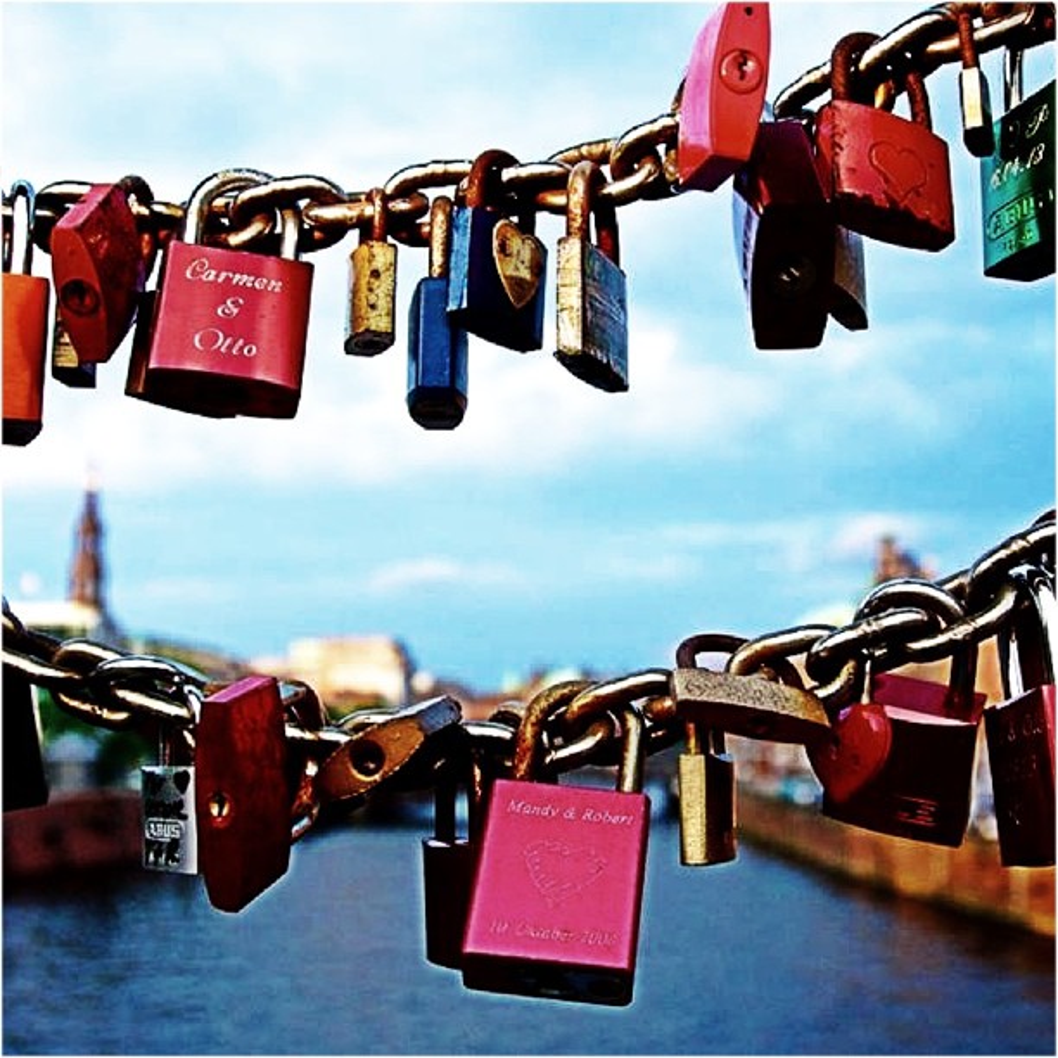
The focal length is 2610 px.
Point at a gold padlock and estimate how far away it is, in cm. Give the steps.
Location: (372, 286)
Edge pixels: (369, 355), (377, 187)
Size in the image = √((377 - 369)² + (355 - 187)²) = 168 px
Real size ≈ 4.7 cm
Depth = focal length × real size / size in the image = 2610 × 4.7 / 168 = 73.0 cm
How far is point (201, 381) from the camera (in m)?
0.725
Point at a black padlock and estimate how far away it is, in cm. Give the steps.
Location: (1026, 725)
Edge pixels: (1022, 863), (1032, 569)
Size in the image = √((1032 - 1022)² + (863 - 569)²) = 294 px
Real size ≈ 7.6 cm
Depth = focal length × real size / size in the image = 2610 × 7.6 / 294 = 67.5 cm
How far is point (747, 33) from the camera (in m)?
0.653
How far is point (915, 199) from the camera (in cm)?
69.6
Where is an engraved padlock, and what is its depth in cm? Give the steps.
Location: (560, 879)
Edge pixels: (536, 993), (602, 685)
Size in the image = √((602 - 536)² + (993 - 685)²) = 315 px
Real size ≈ 8.1 cm
Depth = focal length × real size / size in the image = 2610 × 8.1 / 315 = 67.1 cm
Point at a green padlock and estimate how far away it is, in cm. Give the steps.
Location: (1020, 184)
Edge pixels: (1017, 279), (1020, 52)
Size in the image = √((1020 - 1017)² + (279 - 52)²) = 227 px
Real size ≈ 6.1 cm
Depth = focal length × real size / size in the image = 2610 × 6.1 / 227 = 70.1 cm
